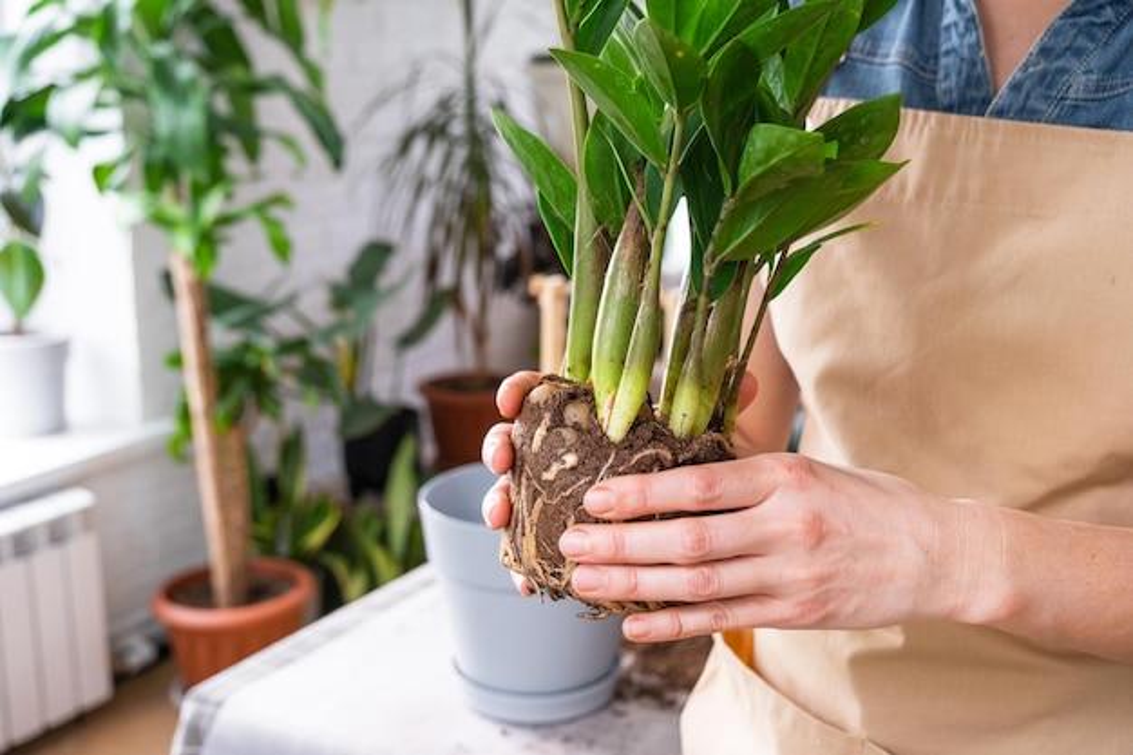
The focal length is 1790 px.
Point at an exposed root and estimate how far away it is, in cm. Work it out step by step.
Pixel: (572, 471)
Endpoints: (513, 569), (647, 410)
Size in pixels = sqrt((647 - 513)**2 + (569 - 410)**2) = 208 px
Real size ~ 10.5 cm
Distance = focal length * real size / size in pixels = 1790 * 10.5 / 208 = 90.4 cm
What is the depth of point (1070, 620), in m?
0.879
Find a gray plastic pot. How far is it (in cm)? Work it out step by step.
Pixel: (507, 621)
Endpoints: (426, 486), (574, 717)
Size in pixels = sqrt((574 - 426)**2 + (717 - 486)**2) = 274 px
Real size ~ 17.8 cm
Distance = focal length * real size / size in pixels = 1790 * 17.8 / 274 = 116.3 cm
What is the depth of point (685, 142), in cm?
86.0
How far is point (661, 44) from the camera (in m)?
0.785
